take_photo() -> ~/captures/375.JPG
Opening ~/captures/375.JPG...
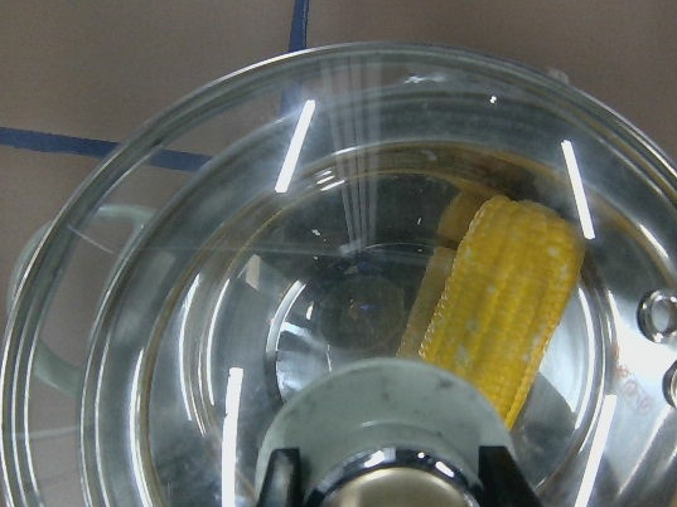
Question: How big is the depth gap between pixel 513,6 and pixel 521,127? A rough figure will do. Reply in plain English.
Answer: Seen from the camera, pixel 513,6 lies further off than pixel 521,127 by about 105 mm.

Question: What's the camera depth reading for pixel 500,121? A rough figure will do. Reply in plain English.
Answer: From the viewpoint of this photo, pixel 500,121 is 208 mm away.

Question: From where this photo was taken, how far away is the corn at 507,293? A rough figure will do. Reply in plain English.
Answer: The corn at 507,293 appears at a camera distance of 230 mm.

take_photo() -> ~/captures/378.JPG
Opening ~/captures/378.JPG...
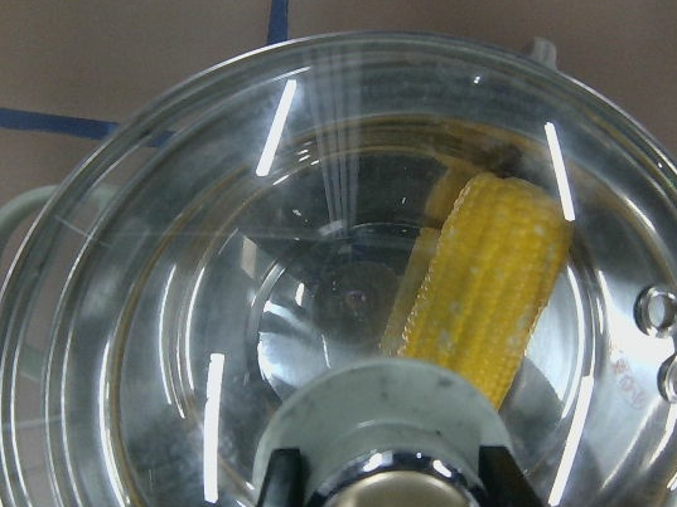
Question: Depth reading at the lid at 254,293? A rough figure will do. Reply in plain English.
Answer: The distance from the camera to the lid at 254,293 is 256 mm.

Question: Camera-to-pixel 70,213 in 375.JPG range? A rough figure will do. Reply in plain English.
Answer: The range from the camera to pixel 70,213 in 375.JPG is 192 mm.

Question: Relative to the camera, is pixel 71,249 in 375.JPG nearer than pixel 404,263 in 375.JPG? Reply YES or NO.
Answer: YES.

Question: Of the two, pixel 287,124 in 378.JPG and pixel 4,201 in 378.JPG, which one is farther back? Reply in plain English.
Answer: Comparing pixel 4,201 in 378.JPG and pixel 287,124 in 378.JPG, the more distant object is pixel 4,201 in 378.JPG.

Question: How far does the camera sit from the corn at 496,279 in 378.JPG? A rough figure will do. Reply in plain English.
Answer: The corn at 496,279 in 378.JPG lies at roughly 224 mm from the camera.

